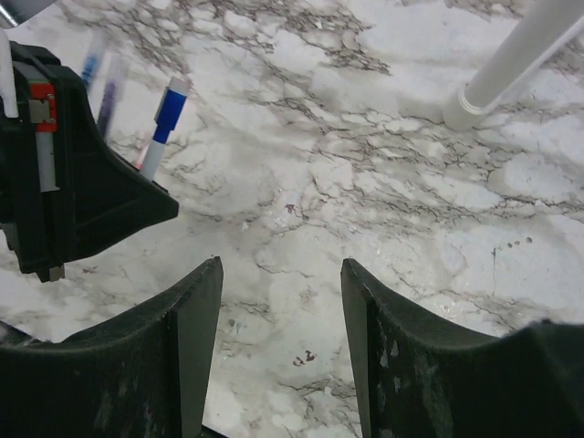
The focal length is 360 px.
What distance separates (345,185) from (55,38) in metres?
0.345

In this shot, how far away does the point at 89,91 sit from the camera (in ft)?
1.197

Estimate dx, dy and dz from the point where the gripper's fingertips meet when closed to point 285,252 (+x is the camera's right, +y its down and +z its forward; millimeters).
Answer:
(-3, 9, 186)

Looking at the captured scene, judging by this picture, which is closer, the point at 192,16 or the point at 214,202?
the point at 214,202

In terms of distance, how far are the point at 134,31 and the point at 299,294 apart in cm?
32.3

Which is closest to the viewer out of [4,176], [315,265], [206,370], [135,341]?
[135,341]

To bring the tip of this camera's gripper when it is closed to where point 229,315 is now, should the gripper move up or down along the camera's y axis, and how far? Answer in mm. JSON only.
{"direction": "down", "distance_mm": 66}

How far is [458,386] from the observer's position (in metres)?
0.047

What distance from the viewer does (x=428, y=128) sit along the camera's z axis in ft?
1.150

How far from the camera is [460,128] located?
1.095 feet

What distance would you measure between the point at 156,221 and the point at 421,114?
267mm

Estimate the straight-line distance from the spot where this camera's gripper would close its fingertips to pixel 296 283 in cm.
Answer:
18.5

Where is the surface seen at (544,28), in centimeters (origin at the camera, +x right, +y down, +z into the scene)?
(14.8, -11.5, 21.0)

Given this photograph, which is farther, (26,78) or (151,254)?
(151,254)

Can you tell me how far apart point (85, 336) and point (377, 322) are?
0.211 feet

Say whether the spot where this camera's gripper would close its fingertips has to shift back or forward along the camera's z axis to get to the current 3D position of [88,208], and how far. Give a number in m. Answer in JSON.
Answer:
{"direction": "forward", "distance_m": 0.047}

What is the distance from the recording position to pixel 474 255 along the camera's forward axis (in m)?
0.330

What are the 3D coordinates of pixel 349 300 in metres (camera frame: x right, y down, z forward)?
(0.019, 0.027, 0.122)

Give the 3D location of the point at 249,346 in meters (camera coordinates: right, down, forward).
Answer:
(-0.041, 0.113, 0.323)

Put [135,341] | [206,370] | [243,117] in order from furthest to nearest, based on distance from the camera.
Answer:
[243,117] > [206,370] > [135,341]

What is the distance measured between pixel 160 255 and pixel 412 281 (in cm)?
23.7

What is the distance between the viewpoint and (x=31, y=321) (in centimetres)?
33.1

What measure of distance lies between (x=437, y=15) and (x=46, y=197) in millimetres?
393

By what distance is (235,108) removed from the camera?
35.9 cm

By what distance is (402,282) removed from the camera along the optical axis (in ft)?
1.076

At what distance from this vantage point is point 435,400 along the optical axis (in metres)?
0.054
